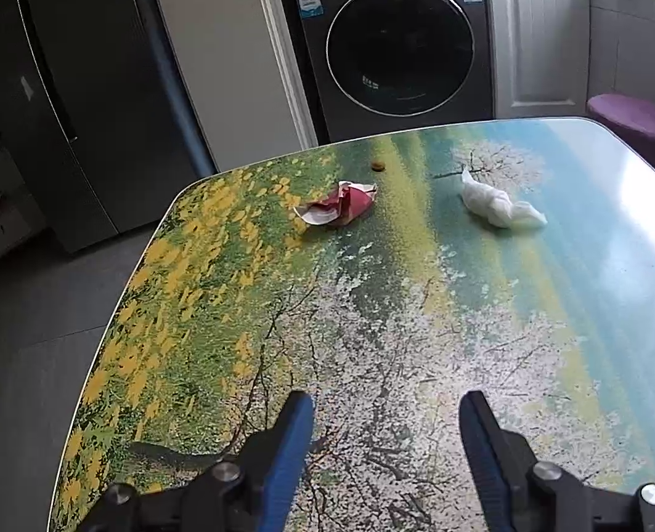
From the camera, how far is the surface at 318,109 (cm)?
Estimated at 126.2 cm.

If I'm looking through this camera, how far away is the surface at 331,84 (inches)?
It's about 46.0 in away.

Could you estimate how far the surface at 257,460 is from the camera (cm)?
Maybe 8.1 cm.

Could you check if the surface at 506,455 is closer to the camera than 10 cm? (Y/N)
Y.

